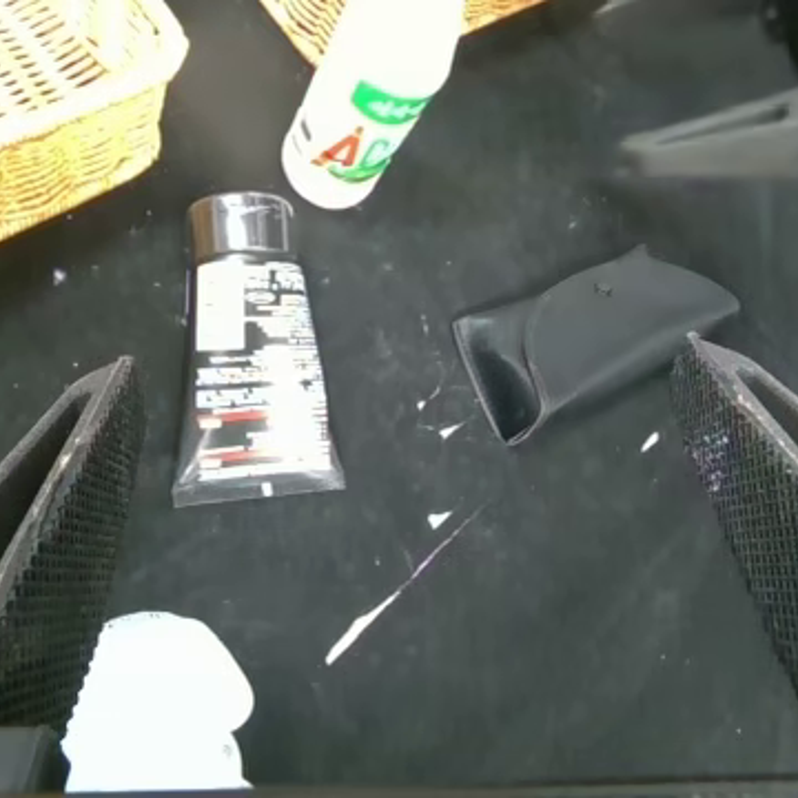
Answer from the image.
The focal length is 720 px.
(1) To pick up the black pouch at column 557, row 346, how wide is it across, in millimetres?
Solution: It measures about 64 millimetres.
